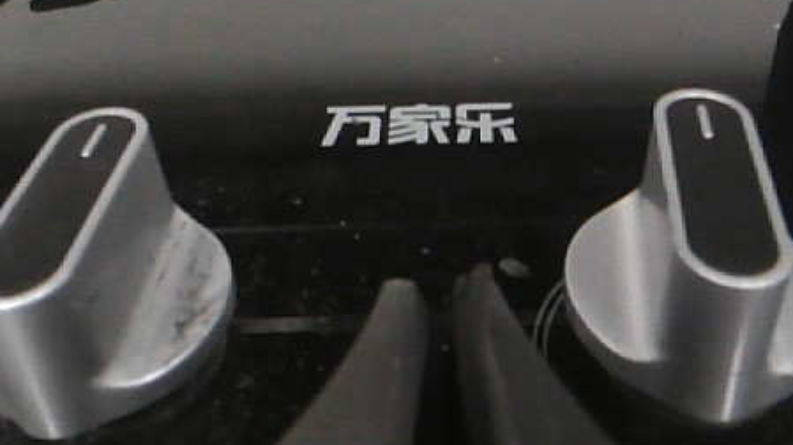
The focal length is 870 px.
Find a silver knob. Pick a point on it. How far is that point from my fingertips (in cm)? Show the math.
Where the fingertips would meet: at (435, 342), depth ~ 11.6 cm
Silver knob: at (698, 302), depth ~ 12.3 cm
Ahead = object depth - fingertip depth = 12.3 - 11.6 = 0.7 cm
Right of the fingertips ~ 3.7 cm
Down from the fingertips ~ -0.4 cm
Distance = sqrt(ahead**2 + right**2 + down**2) = sqrt(0.7**2 + 3.7**2 + (-0.4)**2) = 3.8 cm
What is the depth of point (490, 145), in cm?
21.1
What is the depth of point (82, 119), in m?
0.152
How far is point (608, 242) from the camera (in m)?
0.153
